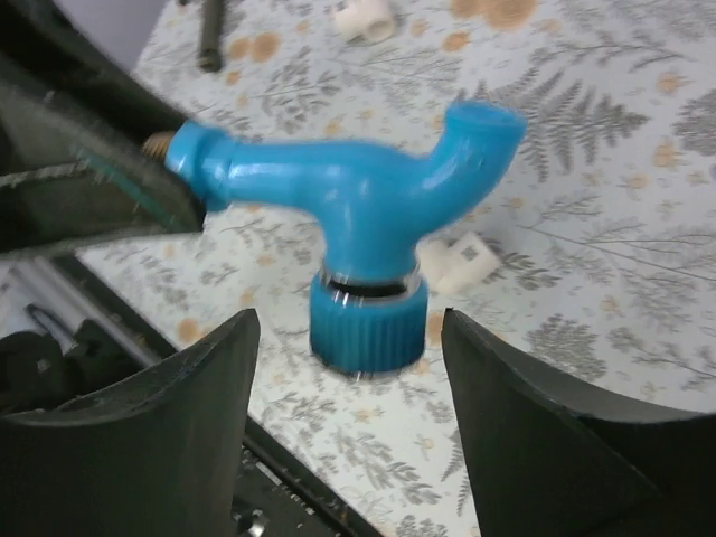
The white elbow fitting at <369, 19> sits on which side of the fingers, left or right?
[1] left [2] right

[2]

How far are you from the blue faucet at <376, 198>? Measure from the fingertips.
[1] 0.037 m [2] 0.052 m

[2]

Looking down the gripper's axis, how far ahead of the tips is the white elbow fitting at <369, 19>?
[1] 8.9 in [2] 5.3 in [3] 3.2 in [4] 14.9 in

[4]

